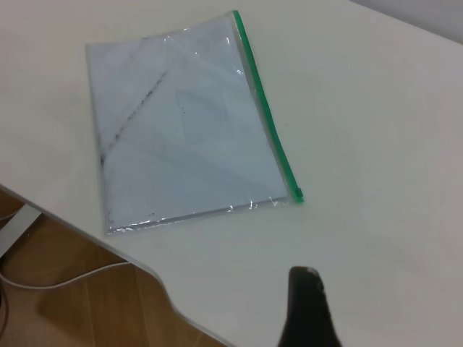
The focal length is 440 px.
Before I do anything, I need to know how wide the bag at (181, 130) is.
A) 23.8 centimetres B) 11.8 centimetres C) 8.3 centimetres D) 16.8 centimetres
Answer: A) 23.8 centimetres
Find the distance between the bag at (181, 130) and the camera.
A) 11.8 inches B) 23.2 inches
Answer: B) 23.2 inches
